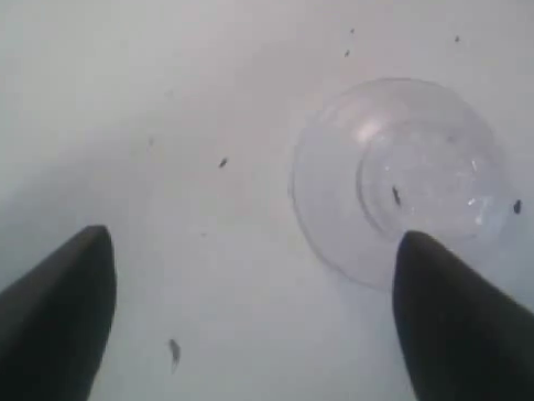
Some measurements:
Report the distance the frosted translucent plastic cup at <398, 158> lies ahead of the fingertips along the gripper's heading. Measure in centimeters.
12.0
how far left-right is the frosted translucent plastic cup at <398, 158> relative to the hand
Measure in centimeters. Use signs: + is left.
-6.5
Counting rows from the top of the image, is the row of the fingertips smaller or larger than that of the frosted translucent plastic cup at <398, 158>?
larger
